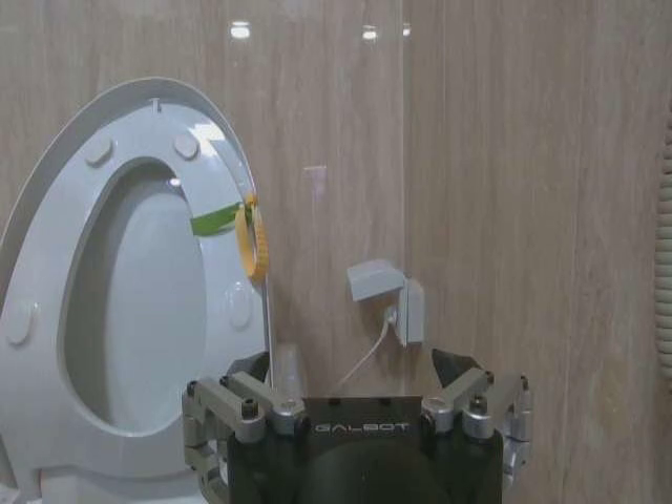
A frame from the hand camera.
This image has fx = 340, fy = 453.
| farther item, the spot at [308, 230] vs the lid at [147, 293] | the spot at [308, 230] |
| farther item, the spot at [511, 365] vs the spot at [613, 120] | the spot at [511, 365] |
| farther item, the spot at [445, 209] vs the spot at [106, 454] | the spot at [445, 209] |
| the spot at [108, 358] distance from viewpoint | 51 centimetres |
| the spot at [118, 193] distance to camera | 52 centimetres |
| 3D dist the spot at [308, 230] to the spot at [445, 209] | 32 centimetres |
